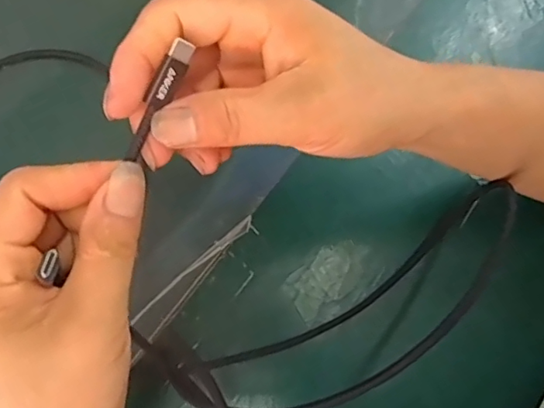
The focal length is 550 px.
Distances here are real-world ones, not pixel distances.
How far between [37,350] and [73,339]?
0.036 ft

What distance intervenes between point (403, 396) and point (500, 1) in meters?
0.301

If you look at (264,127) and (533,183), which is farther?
(533,183)

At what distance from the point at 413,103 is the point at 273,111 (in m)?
0.062

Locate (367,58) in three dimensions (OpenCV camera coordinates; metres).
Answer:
(0.037, -0.056, 0.205)

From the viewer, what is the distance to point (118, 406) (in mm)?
196

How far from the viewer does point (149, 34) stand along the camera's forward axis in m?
0.188

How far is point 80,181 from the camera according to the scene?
0.659ft

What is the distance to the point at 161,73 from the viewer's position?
0.192 m

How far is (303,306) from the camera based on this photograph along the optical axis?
35.6 centimetres

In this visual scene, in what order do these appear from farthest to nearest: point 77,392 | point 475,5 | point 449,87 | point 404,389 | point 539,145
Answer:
point 475,5 > point 404,389 > point 539,145 > point 449,87 > point 77,392

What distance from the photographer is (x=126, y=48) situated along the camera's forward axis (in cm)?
18.7

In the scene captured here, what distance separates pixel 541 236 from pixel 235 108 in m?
0.273

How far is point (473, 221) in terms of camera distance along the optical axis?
0.371 metres

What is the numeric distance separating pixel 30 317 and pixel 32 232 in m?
0.029

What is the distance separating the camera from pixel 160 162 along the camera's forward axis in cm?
20.5

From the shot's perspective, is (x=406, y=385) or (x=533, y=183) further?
(x=406, y=385)

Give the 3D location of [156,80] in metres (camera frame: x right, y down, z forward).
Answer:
(-0.041, -0.044, 0.192)

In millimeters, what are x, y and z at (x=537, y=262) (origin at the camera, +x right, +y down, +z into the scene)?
(179, 38, 376)

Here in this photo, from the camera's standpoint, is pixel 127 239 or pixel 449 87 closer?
pixel 127 239

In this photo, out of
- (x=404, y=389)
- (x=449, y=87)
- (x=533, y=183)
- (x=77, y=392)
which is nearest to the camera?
(x=77, y=392)

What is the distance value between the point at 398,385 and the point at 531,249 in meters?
0.127

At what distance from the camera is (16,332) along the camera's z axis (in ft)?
0.602
